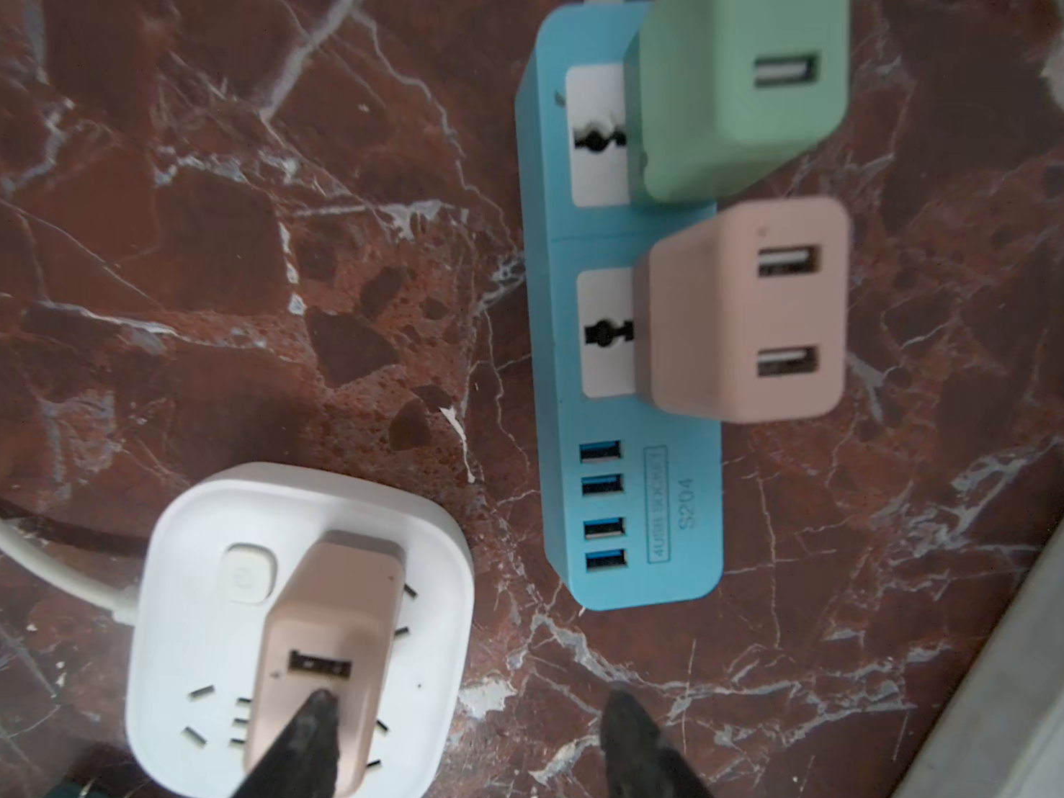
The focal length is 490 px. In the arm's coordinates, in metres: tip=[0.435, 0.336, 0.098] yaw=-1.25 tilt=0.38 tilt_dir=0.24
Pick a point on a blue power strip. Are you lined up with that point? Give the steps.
Blue power strip: pixel (628, 460)
Going straight down, the gripper lands at: (451, 595)
Error right in the image ~ 0.052 m
Error up in the image ~ 0.039 m
Image right, in the arm's axes = (cos(yaw), sin(yaw)) = (cos(-1.25), sin(-1.25)) = (0.315, -0.949)
Image up, in the arm's axes = (-sin(yaw), cos(yaw)) = (0.949, 0.315)
Move = error right * image right + error up * image up = 0.052 * (0.315, -0.949) + 0.039 * (0.949, 0.315) = (0.053, -0.037) m
Goal = tip + move = (0.435, 0.336) + (0.053, -0.037) = (0.488, 0.299) m
Length of the move = sqrt(0.053**2 + (-0.037)**2) = 0.065 m
Lined up (within 0.02 m)? 0.065 >= 0.02, so no
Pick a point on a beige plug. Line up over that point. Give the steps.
Beige plug: pixel (738, 283)
Going straight down, the gripper lands at: (451, 595)
Error right in the image ~ 0.054 m
Error up in the image ~ 0.078 m
Image right, in the arm's axes = (cos(yaw), sin(yaw)) = (cos(-1.25), sin(-1.25)) = (0.315, -0.949)
Image up, in the arm's axes = (-sin(yaw), cos(yaw)) = (0.949, 0.315)
Move = error right * image right + error up * image up = 0.054 * (0.315, -0.949) + 0.078 * (0.949, 0.315) = (0.091, -0.027) m
Goal = tip + move = (0.435, 0.336) + (0.091, -0.027) = (0.526, 0.309) m
Length of the move = sqrt(0.091**2 + (-0.027)**2) = 0.095 m
Already lined up (within 0.02 m)? 0.095 >= 0.02, so no
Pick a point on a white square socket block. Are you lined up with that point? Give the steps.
White square socket block: pixel (594, 85)
Going straight down, the gripper lands at: (451, 595)
Error right in the image ~ 0.038 m
Error up in the image ~ 0.135 m
Image right, in the arm's axes = (cos(yaw), sin(yaw)) = (cos(-1.25), sin(-1.25)) = (0.315, -0.949)
Image up, in the arm's axes = (-sin(yaw), cos(yaw)) = (0.949, 0.315)
Move = error right * image right + error up * image up = 0.038 * (0.315, -0.949) + 0.135 * (0.949, 0.315) = (0.140, 0.006) m
Goal = tip + move = (0.435, 0.336) + (0.140, 0.006) = (0.575, 0.342) m
Length of the move = sqrt(0.140**2 + 0.006**2) = 0.140 m
Lined up (within 0.02 m)? 0.140 >= 0.02, so no
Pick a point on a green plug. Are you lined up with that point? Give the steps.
Green plug: pixel (734, 67)
Going straight down, the gripper lands at: (451, 595)
Error right in the image ~ 0.050 m
Error up in the image ~ 0.114 m
Image right, in the arm's axes = (cos(yaw), sin(yaw)) = (cos(-1.25), sin(-1.25)) = (0.315, -0.949)
Image up, in the arm's axes = (-sin(yaw), cos(yaw)) = (0.949, 0.315)
Move = error right * image right + error up * image up = 0.050 * (0.315, -0.949) + 0.114 * (0.949, 0.315) = (0.124, -0.012) m
Goal = tip + move = (0.435, 0.336) + (0.124, -0.012) = (0.559, 0.324) m
Length of the move = sqrt(0.124**2 + (-0.012)**2) = 0.125 m
Lined up (within 0.02 m)? 0.125 >= 0.02, so no
